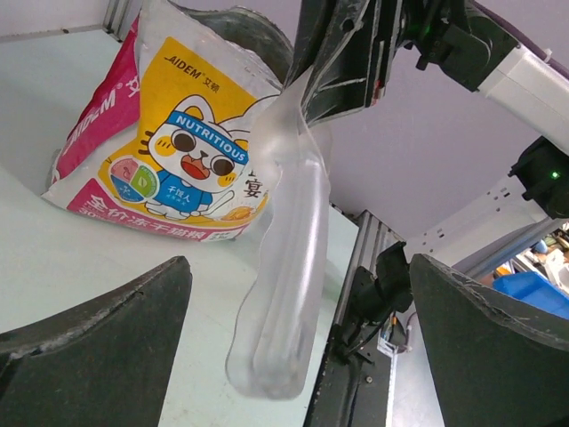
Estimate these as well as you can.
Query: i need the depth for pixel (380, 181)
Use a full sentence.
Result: Pixel (380, 181) appears at a camera distance of 89.0 centimeters.
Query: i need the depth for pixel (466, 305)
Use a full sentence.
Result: Pixel (466, 305) appears at a camera distance of 9.4 centimeters.
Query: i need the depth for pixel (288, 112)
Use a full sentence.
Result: Pixel (288, 112) appears at a camera distance of 21.0 centimeters.
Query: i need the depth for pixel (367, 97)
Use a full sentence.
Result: Pixel (367, 97) appears at a camera distance of 29.4 centimeters.
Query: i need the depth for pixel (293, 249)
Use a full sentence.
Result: Pixel (293, 249) appears at a camera distance of 14.5 centimeters.
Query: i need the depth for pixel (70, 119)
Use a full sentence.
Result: Pixel (70, 119) appears at a camera distance of 61.2 centimeters.
